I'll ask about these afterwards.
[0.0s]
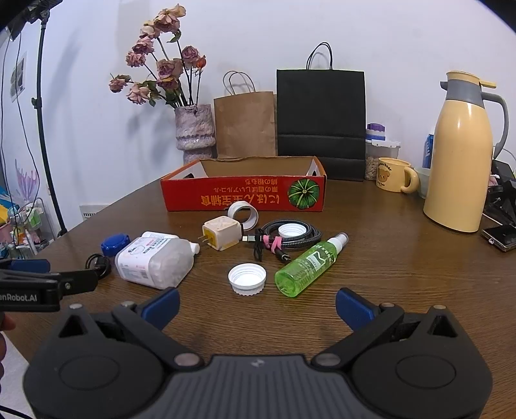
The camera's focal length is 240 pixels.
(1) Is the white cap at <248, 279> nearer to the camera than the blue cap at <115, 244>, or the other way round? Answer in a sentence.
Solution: That would be the white cap.
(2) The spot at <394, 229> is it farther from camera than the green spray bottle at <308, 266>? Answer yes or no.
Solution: yes
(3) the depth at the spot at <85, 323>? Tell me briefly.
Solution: Somewhere near 6.1cm.
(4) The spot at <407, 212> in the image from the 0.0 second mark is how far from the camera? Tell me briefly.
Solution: 42.6cm from the camera.
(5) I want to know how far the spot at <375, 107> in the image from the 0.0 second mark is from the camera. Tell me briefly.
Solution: 62.0cm or so.
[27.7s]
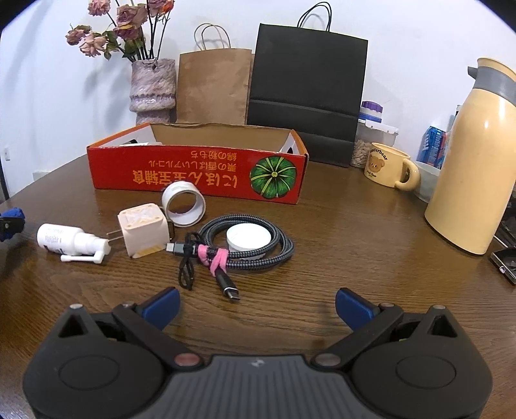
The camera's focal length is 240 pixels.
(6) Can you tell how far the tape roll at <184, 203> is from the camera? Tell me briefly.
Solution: Looks like 29.0cm.
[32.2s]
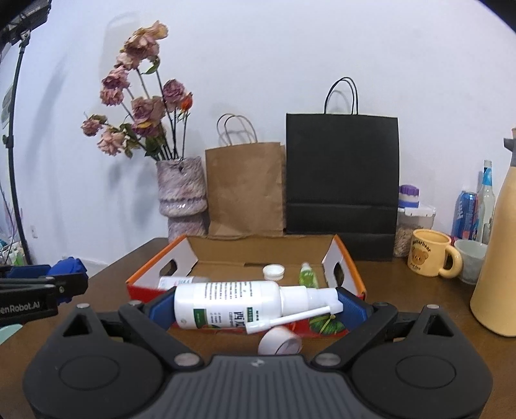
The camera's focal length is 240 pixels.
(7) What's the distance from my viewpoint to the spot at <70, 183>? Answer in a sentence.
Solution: I'd say 80.1cm.
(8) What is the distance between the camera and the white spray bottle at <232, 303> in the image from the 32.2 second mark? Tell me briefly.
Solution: Somewhere near 11.1cm.
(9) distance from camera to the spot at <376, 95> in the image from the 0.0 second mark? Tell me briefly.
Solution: About 60.0cm from the camera.
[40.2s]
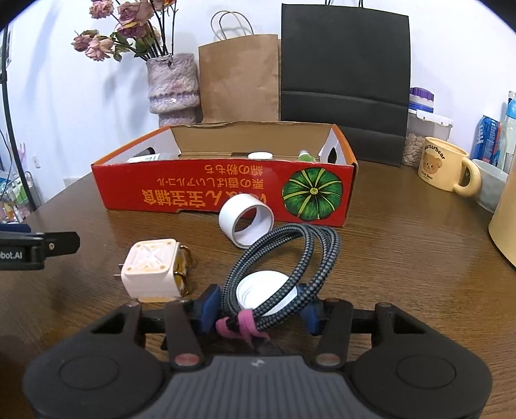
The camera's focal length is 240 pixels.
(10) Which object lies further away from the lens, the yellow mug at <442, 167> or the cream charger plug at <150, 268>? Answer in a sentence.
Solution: The yellow mug is the farther one.
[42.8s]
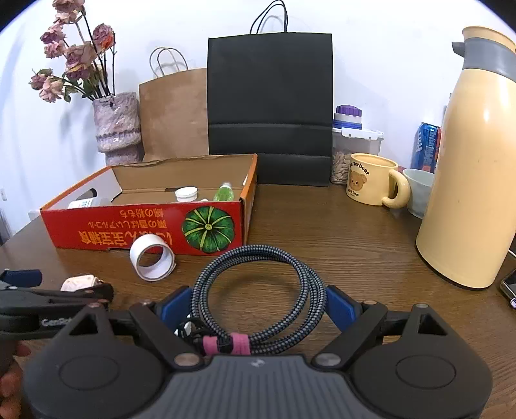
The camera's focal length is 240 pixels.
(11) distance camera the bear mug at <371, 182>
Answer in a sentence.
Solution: It's about 37.4cm away.
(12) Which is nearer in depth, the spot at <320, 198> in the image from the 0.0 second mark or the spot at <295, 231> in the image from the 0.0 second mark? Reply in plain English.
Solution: Closer: the spot at <295, 231> in the image from the 0.0 second mark
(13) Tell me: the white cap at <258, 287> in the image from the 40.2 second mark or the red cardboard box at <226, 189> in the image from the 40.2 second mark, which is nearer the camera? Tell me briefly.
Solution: Going with the white cap.
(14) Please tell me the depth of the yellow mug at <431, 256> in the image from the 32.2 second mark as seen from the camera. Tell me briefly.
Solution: Estimated at 39.0cm.
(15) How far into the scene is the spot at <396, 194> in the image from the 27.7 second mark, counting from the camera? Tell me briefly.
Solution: 41.4cm from the camera.
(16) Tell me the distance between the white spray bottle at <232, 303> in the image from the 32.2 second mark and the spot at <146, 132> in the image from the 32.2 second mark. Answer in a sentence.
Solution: I get 49.2cm.
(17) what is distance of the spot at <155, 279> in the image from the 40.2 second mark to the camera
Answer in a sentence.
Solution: It's about 15.1cm away.
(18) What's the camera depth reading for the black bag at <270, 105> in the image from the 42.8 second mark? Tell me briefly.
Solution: About 41.4cm.
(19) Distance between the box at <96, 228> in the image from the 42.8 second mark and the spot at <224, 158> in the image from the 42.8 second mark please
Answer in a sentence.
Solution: They're about 26.0cm apart.
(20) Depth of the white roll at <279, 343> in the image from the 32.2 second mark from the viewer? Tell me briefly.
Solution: Close to 23.6cm.
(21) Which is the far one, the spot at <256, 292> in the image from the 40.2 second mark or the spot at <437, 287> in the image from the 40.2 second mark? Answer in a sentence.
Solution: That's the spot at <437, 287> in the image from the 40.2 second mark.
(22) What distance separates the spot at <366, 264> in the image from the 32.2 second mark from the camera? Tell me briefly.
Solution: Estimated at 48.0cm.
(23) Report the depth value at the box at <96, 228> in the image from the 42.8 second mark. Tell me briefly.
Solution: Close to 25.7cm.
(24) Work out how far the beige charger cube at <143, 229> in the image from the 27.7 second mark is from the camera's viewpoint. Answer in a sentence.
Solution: It's 18.9cm away.
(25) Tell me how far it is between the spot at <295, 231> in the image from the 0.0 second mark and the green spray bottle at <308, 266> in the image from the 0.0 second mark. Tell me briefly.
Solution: Estimated: 10.4cm.
